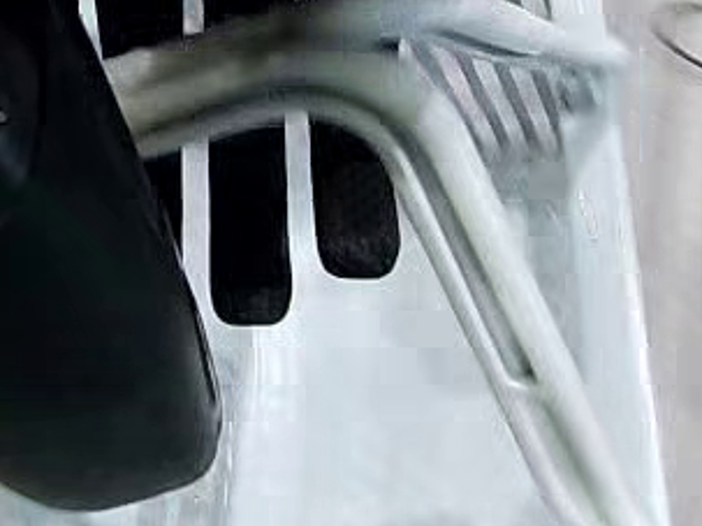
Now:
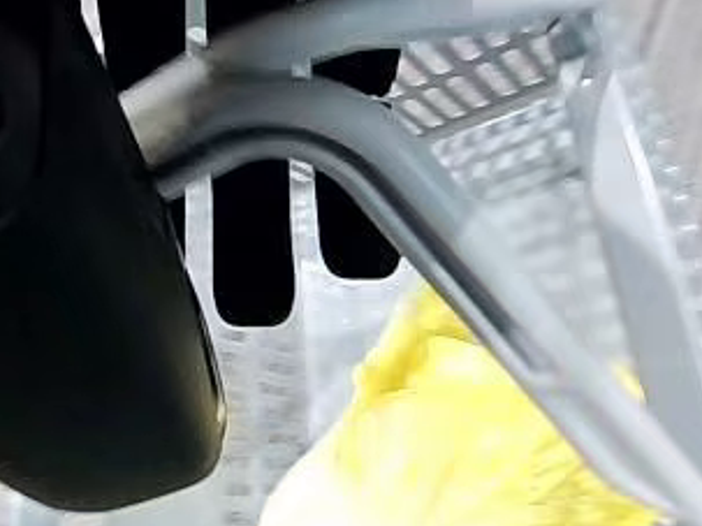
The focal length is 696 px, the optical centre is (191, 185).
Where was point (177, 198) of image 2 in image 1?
on the gripper
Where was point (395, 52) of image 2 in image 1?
on the gripper
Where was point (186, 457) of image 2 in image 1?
on the gripper
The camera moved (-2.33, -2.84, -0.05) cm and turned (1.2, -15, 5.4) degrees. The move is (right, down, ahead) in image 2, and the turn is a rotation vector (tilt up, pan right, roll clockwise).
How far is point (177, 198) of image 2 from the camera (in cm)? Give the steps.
Match in image 1: it moves with the camera, so can't triangulate
Estimated depth ≈ 10.1 cm
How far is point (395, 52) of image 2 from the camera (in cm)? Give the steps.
Match in image 1: it moves with the camera, so can't triangulate
Estimated depth ≈ 10.3 cm
